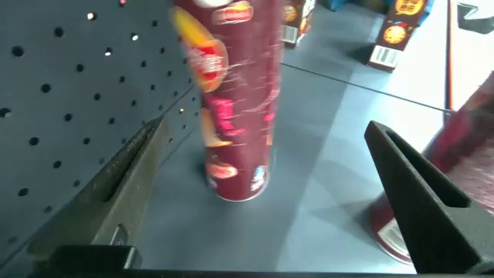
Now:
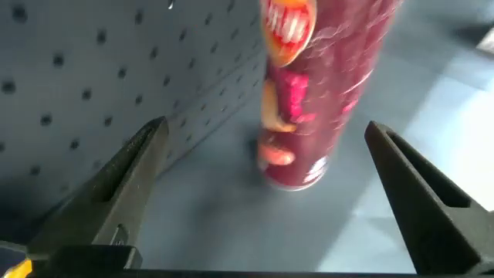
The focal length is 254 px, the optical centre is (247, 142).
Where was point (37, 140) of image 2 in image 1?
out of view
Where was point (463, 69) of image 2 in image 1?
[363, 79]
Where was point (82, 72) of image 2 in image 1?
[31, 122]
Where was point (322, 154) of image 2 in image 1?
[259, 160]
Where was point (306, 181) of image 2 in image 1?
[254, 190]
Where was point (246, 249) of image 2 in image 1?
[211, 262]
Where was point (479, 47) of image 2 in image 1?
[371, 60]
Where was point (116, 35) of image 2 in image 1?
[61, 85]
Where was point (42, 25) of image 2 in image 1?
out of view
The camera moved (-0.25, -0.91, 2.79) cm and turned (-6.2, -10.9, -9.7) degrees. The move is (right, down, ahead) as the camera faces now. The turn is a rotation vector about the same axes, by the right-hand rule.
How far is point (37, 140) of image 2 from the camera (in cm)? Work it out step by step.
In image 1: out of view, so can't triangulate
Depth ≈ 13.6 cm
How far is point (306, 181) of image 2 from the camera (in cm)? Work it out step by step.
In image 1: (254, 190)
Lens distortion: small
Without the rotation = (254, 190) rotated by (6.2, 10.9, 9.7) degrees = (297, 167)
Shift in y = 167 − 181 = -14 px
Pixels from centre = 167 − 142 = 25 px
Depth = (focal length × move down − pixels from centre × move ahead) / shift = (254 × (-0.91) − 25 × 2.79) / (-14) = (-231.14 − 69.75) / (-14) = -300.89 / (-14) = 21.5 cm
